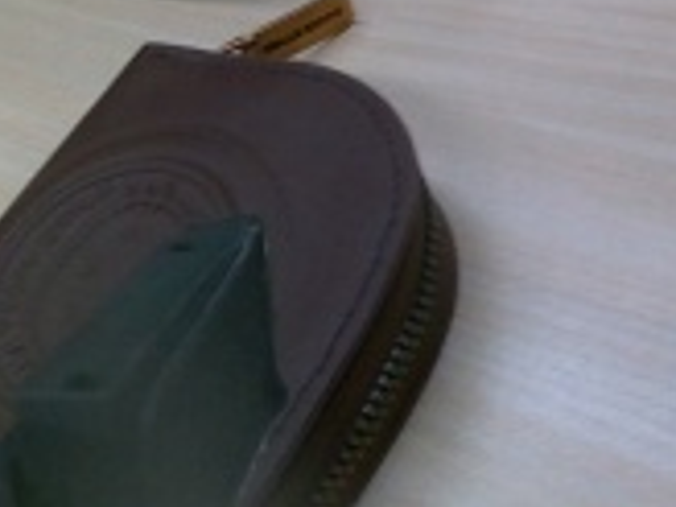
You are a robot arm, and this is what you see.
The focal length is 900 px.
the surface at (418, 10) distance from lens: 20 centimeters
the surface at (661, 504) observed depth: 13 centimeters
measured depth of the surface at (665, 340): 14 centimeters
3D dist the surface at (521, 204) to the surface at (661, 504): 6 centimeters
